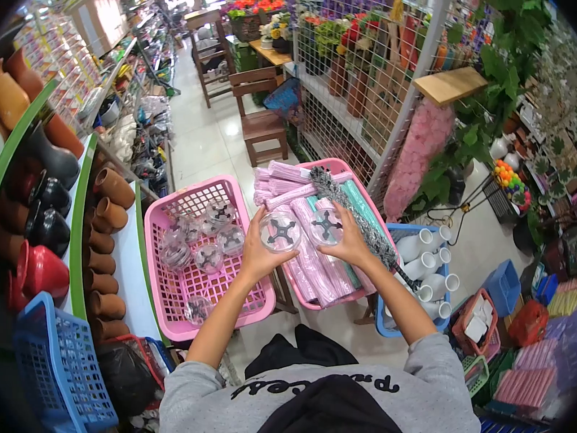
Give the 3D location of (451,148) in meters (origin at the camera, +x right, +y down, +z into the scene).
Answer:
(0.546, -0.226, 0.563)

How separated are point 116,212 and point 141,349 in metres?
0.64

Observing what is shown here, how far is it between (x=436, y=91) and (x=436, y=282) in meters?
0.58

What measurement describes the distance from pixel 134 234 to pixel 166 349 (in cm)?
52.9

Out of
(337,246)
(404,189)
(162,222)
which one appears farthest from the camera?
(404,189)

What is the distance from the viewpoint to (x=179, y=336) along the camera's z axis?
0.44 metres

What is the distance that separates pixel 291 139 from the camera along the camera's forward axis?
175.1 cm

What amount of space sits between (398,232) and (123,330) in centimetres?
121.8

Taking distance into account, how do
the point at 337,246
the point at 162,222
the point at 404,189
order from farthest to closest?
the point at 404,189
the point at 162,222
the point at 337,246

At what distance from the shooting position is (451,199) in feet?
4.76

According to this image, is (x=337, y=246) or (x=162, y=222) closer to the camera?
(x=337, y=246)

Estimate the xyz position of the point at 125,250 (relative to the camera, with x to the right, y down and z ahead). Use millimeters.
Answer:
(-742, 158, 795)

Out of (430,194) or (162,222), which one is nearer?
(162,222)

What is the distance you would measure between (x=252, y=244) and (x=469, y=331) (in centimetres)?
132.5

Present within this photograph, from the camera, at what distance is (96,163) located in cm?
73.2

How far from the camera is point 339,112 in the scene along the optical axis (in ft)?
3.24

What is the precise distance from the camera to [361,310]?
1270mm

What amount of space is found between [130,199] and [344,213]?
3.303ft

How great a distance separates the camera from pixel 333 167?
75.4 cm

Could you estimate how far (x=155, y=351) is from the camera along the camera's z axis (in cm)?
56.1

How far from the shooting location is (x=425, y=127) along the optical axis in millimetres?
526

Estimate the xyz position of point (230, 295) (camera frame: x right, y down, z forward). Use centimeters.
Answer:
(-10.8, 14.7, 38.2)
